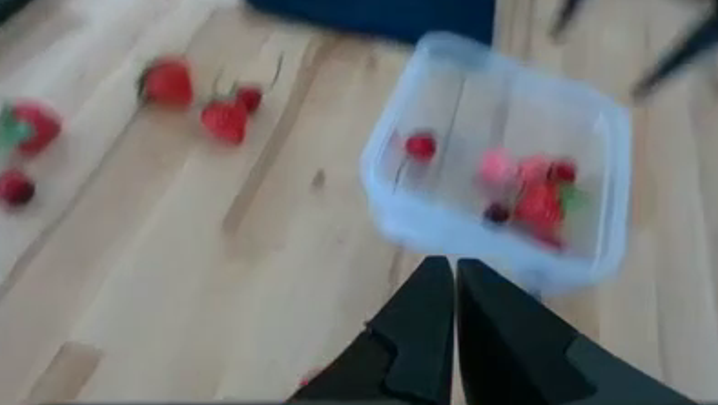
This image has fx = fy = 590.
Estimate the distance from the camera to the surface at (123, 360). Answer in centimetres. Use a full sentence. Answer: The distance between the lens and the surface at (123, 360) is 32.4 cm.
Work out how far the surface at (144, 92) is from the camera's viewpoint. Answer in centimetres. Use a full sentence. Answer: From the look of it, the surface at (144, 92) is 42.6 cm from the camera.
please estimate depth for the surface at (580, 137)
Answer in centimetres. Use a full sentence. Answer: From the viewpoint of this photo, the surface at (580, 137) is 45.8 cm away.
